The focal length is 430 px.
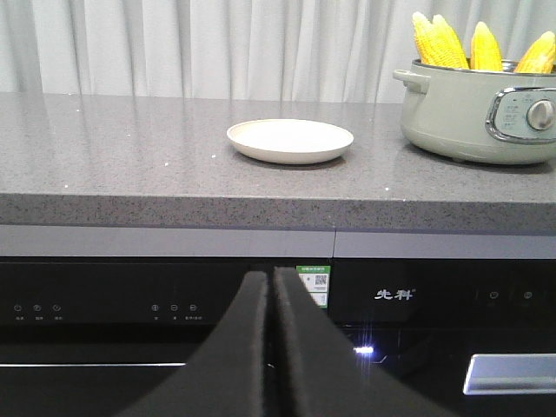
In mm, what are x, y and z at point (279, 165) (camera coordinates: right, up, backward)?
(15, 36, -615)

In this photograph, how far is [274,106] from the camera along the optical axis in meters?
1.024

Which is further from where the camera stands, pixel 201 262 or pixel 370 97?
pixel 370 97

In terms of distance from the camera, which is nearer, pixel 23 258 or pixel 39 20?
pixel 23 258

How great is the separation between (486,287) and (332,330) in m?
0.575

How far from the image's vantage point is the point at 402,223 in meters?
0.523

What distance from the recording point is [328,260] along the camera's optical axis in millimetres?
556

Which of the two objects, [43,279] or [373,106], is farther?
[373,106]

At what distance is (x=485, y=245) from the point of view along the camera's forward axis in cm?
55.2

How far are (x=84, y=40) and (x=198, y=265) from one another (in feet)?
2.521

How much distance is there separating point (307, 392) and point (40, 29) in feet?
3.891

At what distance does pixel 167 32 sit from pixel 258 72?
23.5cm

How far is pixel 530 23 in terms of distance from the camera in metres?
1.056

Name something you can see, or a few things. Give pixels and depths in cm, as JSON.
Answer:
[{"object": "corn", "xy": [473, 44], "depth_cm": 75.1}, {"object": "pot", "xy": [482, 109], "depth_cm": 58.5}]

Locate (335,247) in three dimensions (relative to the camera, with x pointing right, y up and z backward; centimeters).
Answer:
(8.5, -7.2, -54.9)

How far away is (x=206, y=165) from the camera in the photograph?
0.609 meters

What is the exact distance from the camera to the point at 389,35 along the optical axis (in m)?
1.055

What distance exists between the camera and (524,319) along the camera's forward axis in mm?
602
